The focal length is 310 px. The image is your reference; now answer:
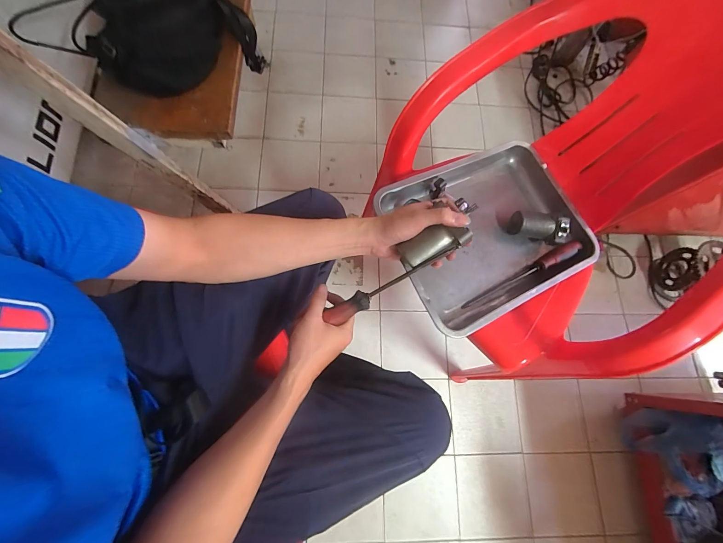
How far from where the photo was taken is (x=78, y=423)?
270mm

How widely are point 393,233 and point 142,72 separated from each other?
53.3 centimetres

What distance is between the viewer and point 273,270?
1.386 feet

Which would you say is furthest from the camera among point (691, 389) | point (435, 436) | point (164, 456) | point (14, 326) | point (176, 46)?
point (691, 389)

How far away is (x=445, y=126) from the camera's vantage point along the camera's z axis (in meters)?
1.123

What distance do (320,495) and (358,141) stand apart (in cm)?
100.0

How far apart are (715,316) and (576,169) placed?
13.53 inches

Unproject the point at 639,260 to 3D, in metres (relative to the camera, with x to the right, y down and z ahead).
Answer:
(0.911, -0.035, 1.014)

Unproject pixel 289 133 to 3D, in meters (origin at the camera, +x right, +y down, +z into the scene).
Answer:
(-0.246, -0.473, 1.064)

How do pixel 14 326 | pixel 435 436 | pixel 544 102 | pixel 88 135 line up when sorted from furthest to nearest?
pixel 544 102, pixel 88 135, pixel 435 436, pixel 14 326

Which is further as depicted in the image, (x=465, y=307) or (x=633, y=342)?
(x=465, y=307)

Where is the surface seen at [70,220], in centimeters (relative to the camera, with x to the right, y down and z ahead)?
(-23.5, -4.1, 25.0)

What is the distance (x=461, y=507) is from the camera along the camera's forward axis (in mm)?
814

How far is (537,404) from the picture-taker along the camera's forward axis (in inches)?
35.59

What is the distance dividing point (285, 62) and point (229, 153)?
41.5cm

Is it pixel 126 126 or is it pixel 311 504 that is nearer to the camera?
pixel 311 504

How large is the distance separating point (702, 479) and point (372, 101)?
1.393 metres

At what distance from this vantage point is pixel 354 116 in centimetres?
109.8

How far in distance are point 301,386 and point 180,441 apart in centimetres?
15.7

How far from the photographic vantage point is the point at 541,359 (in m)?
0.545

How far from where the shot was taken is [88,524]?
236 mm

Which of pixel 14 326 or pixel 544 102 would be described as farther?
pixel 544 102

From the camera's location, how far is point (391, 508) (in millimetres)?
812
